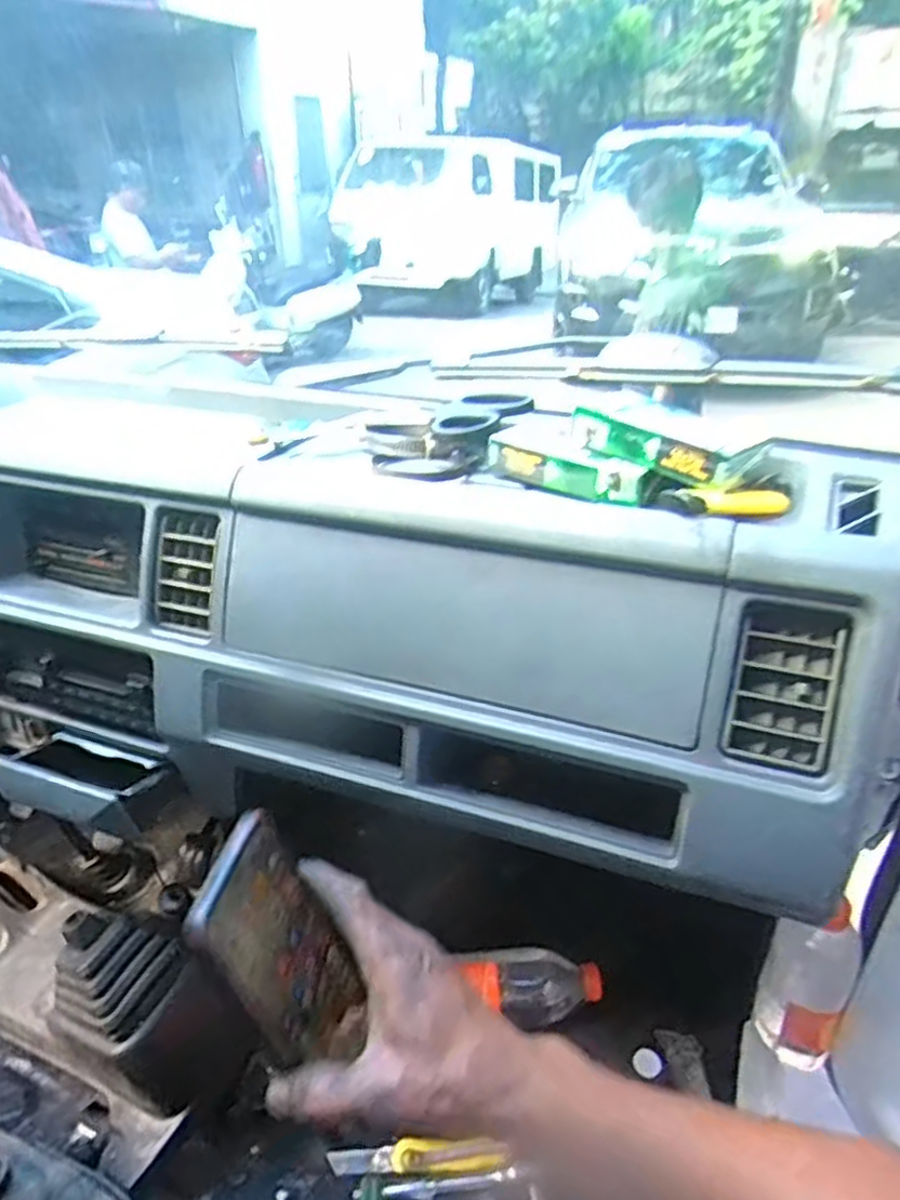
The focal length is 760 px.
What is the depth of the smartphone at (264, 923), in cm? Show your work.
Edge pixels: (223, 844), (357, 1057)
Actual size across the line of sight ~ 12.8 cm
Size in the image = sqrt((357 - 223)**2 + (1057 - 844)**2) = 252 px
Distance from the camera = focal length * actual size / size in the image = 760 * 12.8 / 252 = 38.6 cm
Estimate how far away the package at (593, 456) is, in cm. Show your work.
Edge pixels: (492, 436), (725, 461)
Actual size across the line of sight ~ 14.3 cm
Size in the image = sqrt((725 - 492)**2 + (461 - 436)**2) = 234 px
Distance from the camera = focal length * actual size / size in the image = 760 * 14.3 / 234 = 46.4 cm
